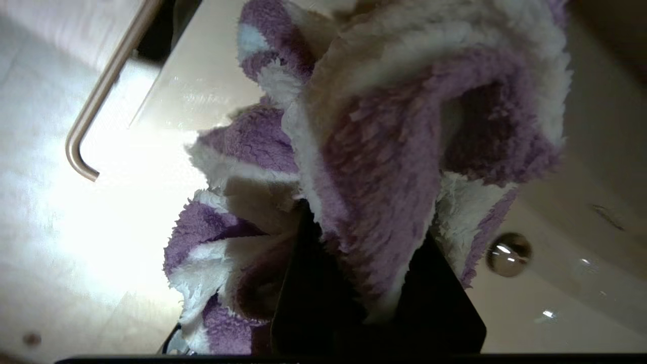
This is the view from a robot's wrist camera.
What is the distance between the camera and the point at (104, 209) in meters?
Answer:
about 0.326 metres
Okay, the point at (563, 229) versus the point at (616, 137): which one's closer to the camera?
Answer:
the point at (616, 137)
Report the depth difference of the plug located at (508, 254) with respect to the point at (193, 28). Measure in meters.
Answer:
about 0.172 metres
